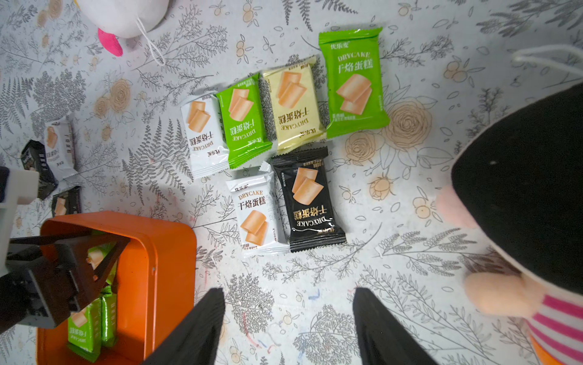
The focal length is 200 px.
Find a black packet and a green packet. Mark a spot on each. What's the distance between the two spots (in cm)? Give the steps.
Black packet: at (316, 230), depth ~ 18.7 cm
Green packet: at (349, 47), depth ~ 17.5 cm
Offset in the image plane ~ 15.0 cm
Depth offset = 18.7 - 17.5 = 1.2 cm
Total distance = sqrt(offset in the image plane**2 + depth offset**2) = sqrt(15.0**2 + 1.2**2) = 15.0 cm
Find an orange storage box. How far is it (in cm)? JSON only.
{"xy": [155, 275], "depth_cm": 19.5}
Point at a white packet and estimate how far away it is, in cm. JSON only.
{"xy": [203, 122], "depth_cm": 22.4}
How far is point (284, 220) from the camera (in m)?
0.212
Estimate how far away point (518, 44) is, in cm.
15.4
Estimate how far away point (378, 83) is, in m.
0.171
